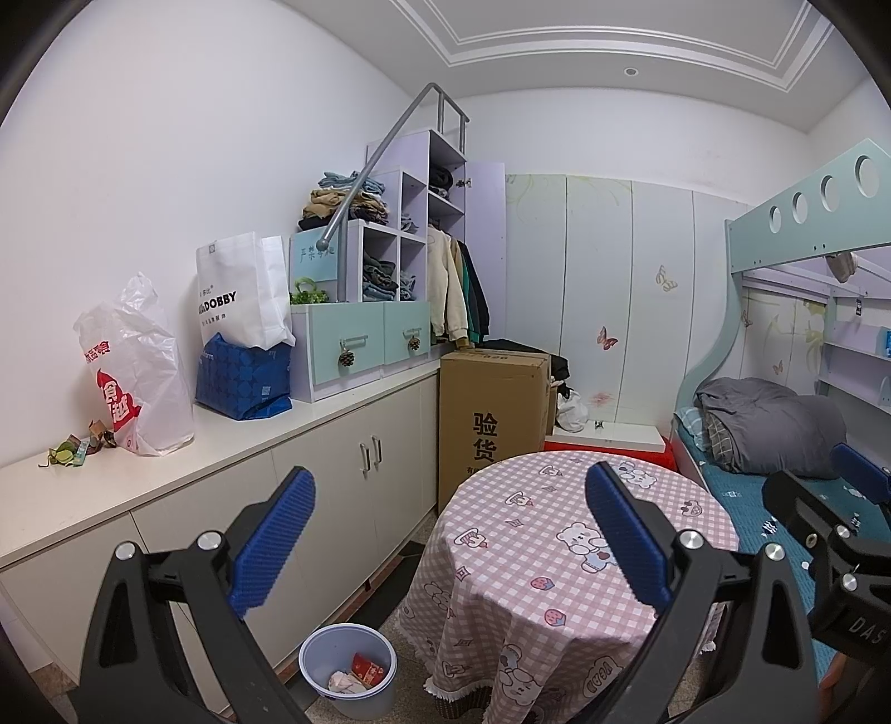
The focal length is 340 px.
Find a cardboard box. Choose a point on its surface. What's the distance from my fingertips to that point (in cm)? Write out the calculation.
Where the fingertips would meet: at (447, 461), depth ≈ 13.1 cm
Cardboard box: at (493, 393), depth ≈ 140.8 cm
Ahead = object depth − fingertip depth = 140.8 − 13.1 = 127.7 cm
Right of the fingertips ≈ 18.7 cm
Down from the fingertips ≈ 5.2 cm
Distance = √(ahead² + right² + down²) = √(127.7² + 18.7² + 5.2²) = 129.2 cm
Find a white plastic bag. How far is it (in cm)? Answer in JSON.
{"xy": [243, 275], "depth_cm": 76.7}
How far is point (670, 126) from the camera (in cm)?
139.6
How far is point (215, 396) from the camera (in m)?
0.822
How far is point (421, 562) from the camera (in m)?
0.590
